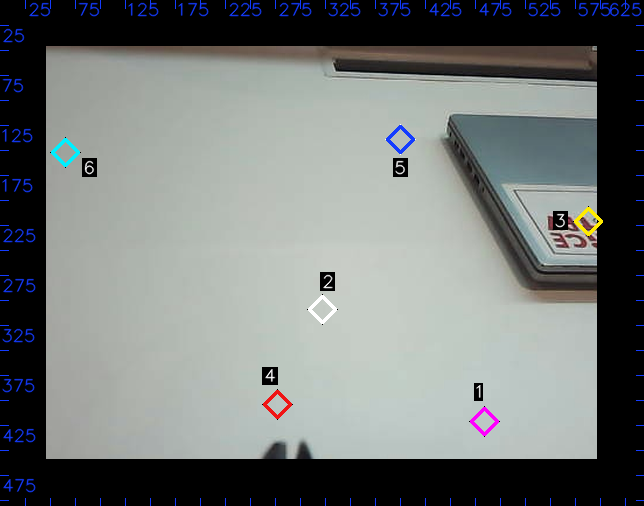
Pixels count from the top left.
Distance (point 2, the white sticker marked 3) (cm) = 19.5
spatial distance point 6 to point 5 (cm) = 28.2
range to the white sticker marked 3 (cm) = 35.4
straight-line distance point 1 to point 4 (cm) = 9.7
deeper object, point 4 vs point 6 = point 6
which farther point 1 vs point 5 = point 5
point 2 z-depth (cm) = 30.1
